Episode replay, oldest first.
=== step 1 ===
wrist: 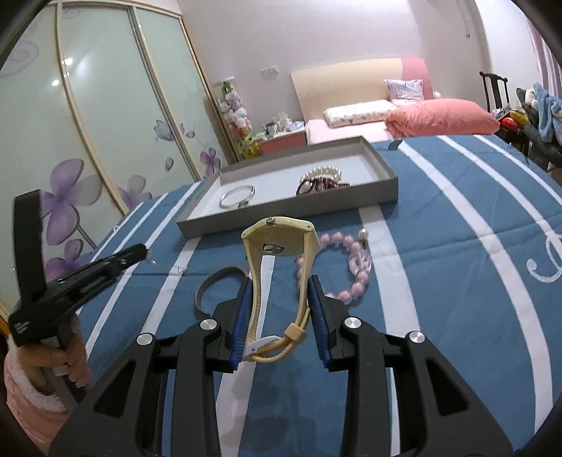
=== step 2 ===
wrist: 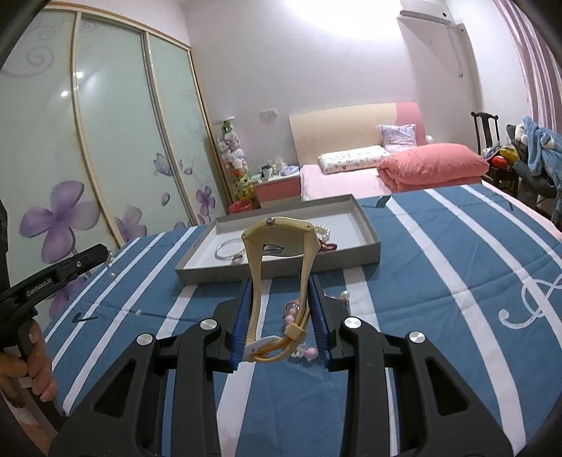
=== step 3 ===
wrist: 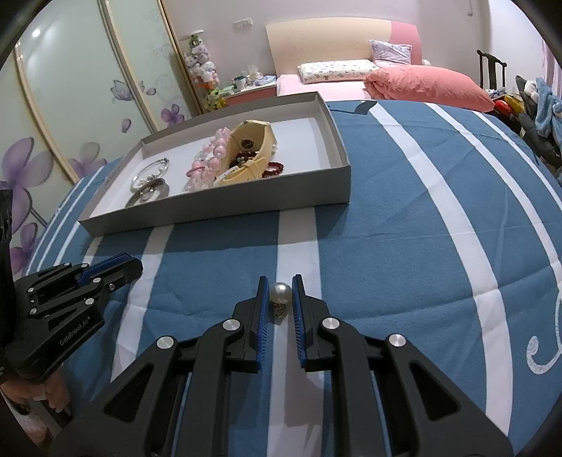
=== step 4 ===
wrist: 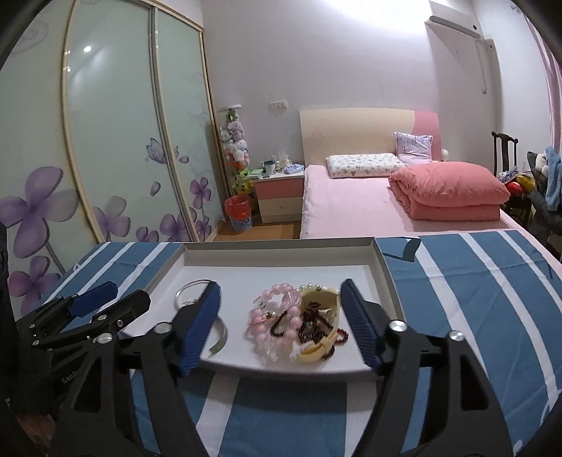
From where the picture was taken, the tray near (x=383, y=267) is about 25.6 centimeters away.
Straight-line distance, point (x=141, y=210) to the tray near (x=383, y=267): 133.2 centimeters.
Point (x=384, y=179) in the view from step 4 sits 153.7 centimeters from the camera.
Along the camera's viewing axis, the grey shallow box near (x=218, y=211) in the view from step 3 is 17.2 centimeters out.
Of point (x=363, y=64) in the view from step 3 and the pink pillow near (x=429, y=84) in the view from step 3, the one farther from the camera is point (x=363, y=64) in the view from step 3.
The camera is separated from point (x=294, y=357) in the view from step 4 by 18.1 centimeters.
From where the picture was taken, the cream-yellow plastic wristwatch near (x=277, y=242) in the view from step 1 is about 13.3 centimeters away.
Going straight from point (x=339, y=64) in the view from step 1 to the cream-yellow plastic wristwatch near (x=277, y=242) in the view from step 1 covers 227.3 centimeters.
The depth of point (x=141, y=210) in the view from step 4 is 113.1 centimeters.
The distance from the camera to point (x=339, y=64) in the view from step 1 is 162.3 centimeters.
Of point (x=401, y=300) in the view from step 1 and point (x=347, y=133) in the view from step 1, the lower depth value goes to point (x=401, y=300) in the view from step 1.
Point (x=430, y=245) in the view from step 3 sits 12.5 centimeters from the camera.
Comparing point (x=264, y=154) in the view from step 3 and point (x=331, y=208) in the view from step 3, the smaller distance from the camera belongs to point (x=331, y=208) in the view from step 3.
